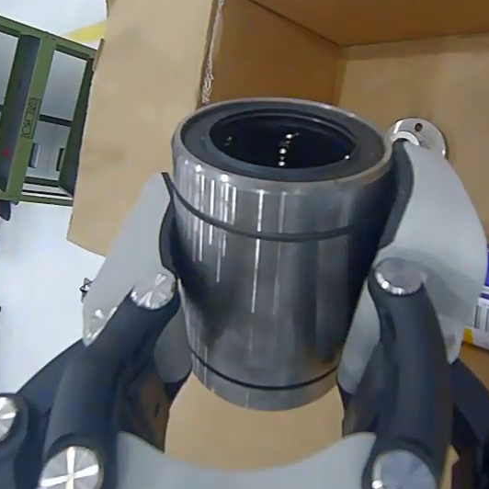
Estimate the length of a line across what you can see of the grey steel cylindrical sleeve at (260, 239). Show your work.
Real span ≈ 7.9 cm
Opposite edges: (202, 382), (316, 103)
Span in the image = √((316 − 202)² + (382 − 103)²) = 301 px
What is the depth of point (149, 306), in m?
0.085
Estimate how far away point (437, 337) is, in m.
0.074
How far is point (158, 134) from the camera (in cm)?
34.4
